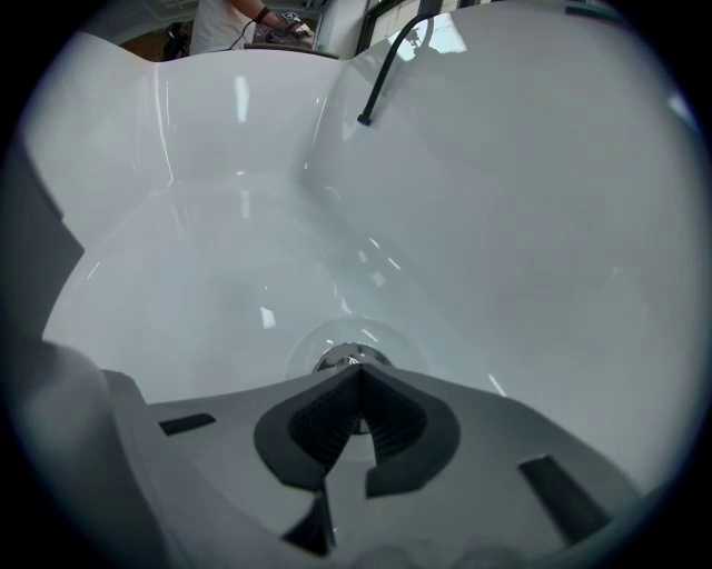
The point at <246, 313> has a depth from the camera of 75.0 centimetres.
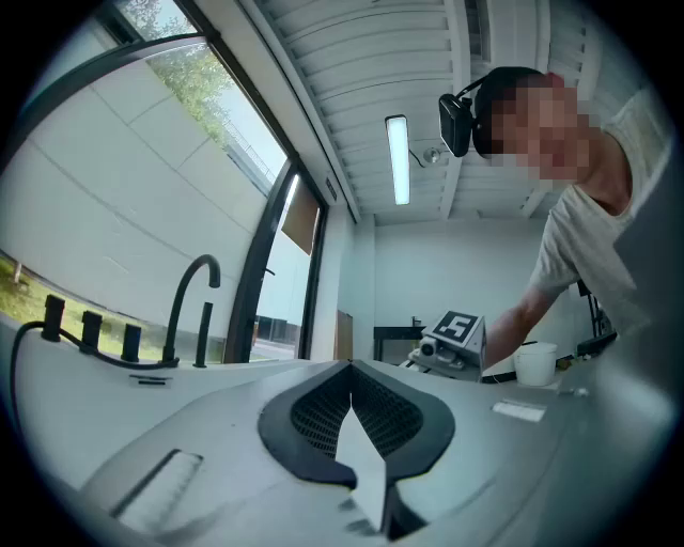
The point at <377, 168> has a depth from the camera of 199.0 centimetres.
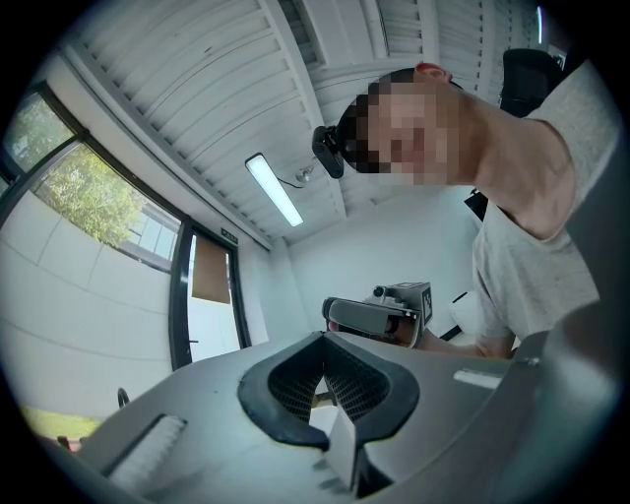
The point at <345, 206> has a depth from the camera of 275.0 centimetres.
